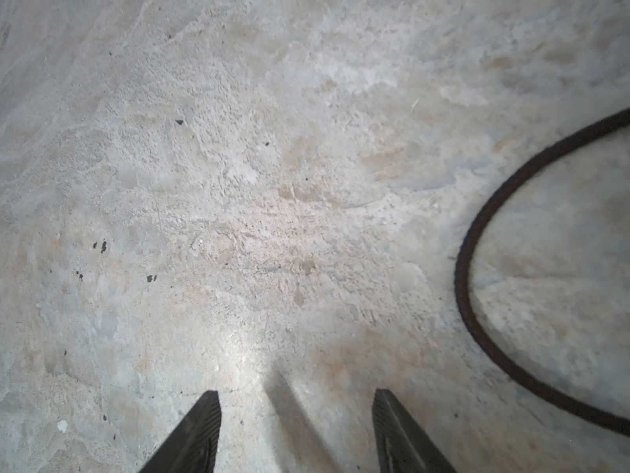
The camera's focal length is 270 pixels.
Depth to point (214, 368), please. (in mm)
118 mm
At what distance from the camera does point (474, 385) appear? (in mm)
90 mm
Estimate the distance between the camera and point (211, 290). (in mm)
127 mm
Distance from camera: which is greater, point (50, 341) or point (377, 451)?
Point (50, 341)
Find the real distance, not the image one, between point (497, 398) and point (386, 211). (in mm)
69 mm
the depth at point (497, 398)? (in mm)
87 mm
What's the as-the-crow-flies distance from point (50, 341) to point (214, 368)? (in mm)
131 mm
i need the depth for point (386, 211)
(in mm)
109 mm
